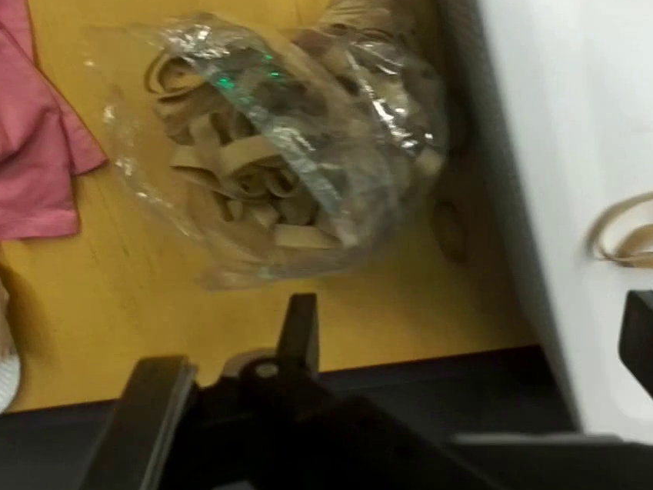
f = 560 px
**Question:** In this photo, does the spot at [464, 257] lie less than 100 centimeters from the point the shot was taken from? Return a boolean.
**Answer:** True

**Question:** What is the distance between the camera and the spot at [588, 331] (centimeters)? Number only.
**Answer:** 31.6

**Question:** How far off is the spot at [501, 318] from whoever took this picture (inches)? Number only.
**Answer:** 19.6

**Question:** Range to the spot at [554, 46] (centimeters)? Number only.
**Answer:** 25.0

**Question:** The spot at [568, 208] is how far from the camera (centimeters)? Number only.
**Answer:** 28.1

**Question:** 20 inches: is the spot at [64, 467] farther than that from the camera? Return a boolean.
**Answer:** True

